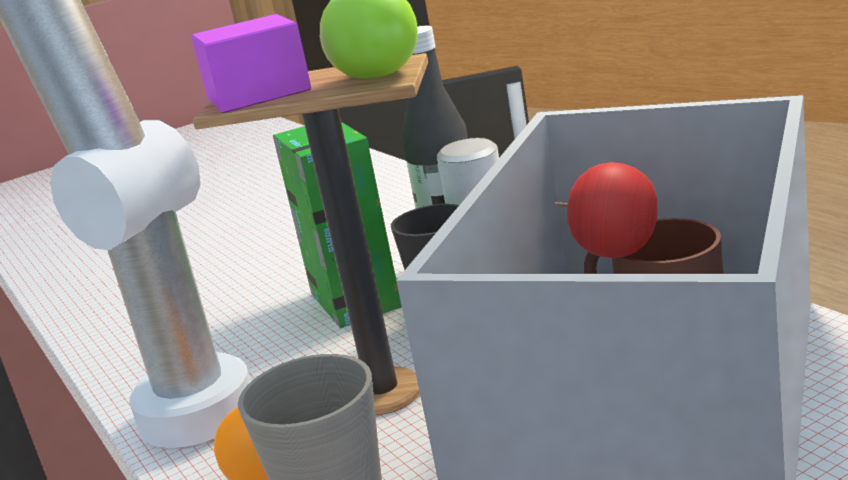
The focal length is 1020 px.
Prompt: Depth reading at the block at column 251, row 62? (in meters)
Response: ~0.66 m

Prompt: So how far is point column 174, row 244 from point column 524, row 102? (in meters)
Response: ~1.39 m

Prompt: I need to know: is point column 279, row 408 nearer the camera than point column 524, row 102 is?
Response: Yep

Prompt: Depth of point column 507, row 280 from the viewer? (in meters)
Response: ~0.54 m

